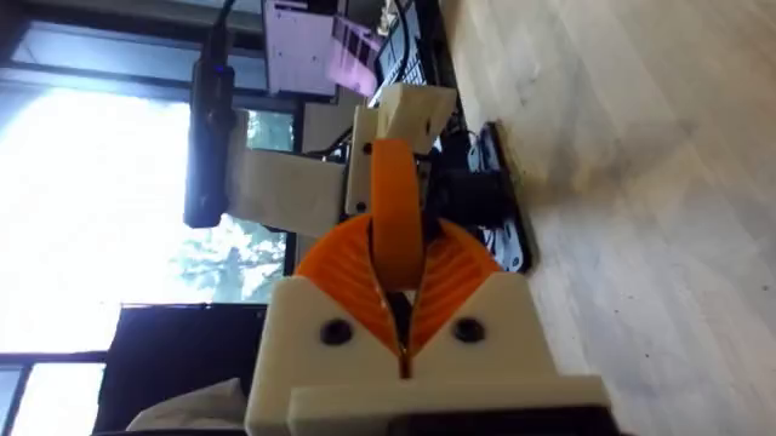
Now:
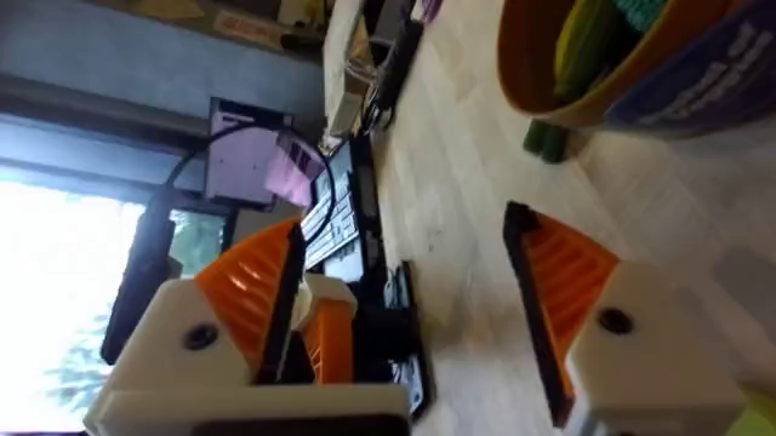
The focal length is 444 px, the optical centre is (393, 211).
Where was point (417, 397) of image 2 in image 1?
[516, 262]
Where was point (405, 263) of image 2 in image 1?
[491, 125]
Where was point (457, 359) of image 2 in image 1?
[563, 217]
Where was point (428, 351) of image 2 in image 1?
[526, 214]
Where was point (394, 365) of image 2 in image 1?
[486, 231]
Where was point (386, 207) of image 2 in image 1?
[462, 69]
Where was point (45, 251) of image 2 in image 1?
[137, 158]
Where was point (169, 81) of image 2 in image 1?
out of view
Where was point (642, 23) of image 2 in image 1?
out of view
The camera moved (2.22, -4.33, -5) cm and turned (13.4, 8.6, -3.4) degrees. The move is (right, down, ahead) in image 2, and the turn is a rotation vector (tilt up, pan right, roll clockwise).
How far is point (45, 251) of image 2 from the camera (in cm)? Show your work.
In image 1: (137, 158)
Lens distortion: small
Without the rotation = (137, 158) rotated by (-13.4, -8.6, 3.4) degrees = (41, 244)
Parallax in y = 244 - 251 = -7 px, too small to triangulate
Estimated depth ≈ 237.8 cm
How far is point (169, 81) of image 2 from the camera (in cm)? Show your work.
In image 1: out of view, so can't triangulate
Estimated depth ≈ 278.6 cm
